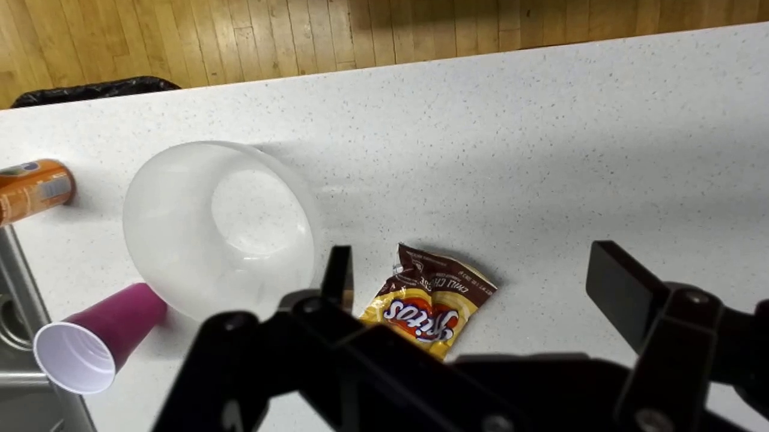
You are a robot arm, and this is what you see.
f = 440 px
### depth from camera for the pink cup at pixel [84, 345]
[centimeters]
50.7 cm

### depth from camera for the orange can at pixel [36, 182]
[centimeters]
48.0 cm

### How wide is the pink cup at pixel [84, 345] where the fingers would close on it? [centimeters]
7.8 cm

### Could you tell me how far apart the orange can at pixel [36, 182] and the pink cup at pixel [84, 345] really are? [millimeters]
193 mm

